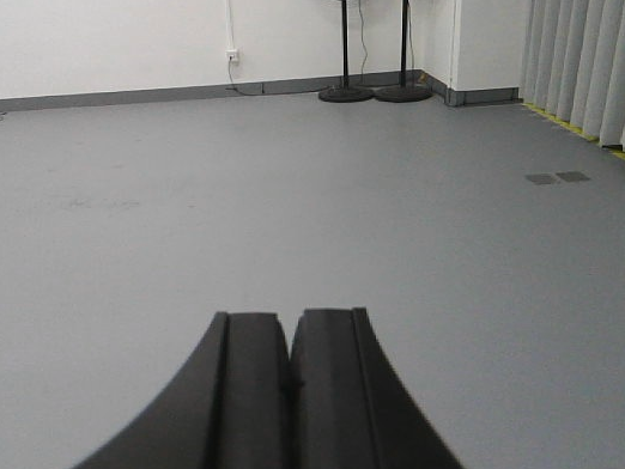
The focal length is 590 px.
(1) Between point (605,129) and the white wall at (74,11), which is at greater depth?
Solution: The white wall at (74,11)
(2) Guess how far point (463,20) is from the lens. Use m.
Solution: 3.33 meters
(3) Which is closer: point (430,4), point (527,119)?
Solution: Point (527,119)
(4) What is the distance between the camera and point (490,263), in m?
Solution: 1.90 meters
(5) Which one is more distant from the lens: point (444,372) or point (117,310)?
Solution: Point (117,310)
(6) Find the real distance, not the image one, between point (527,119) and the white wall at (74,11). Use m.
Solution: 2.87 meters
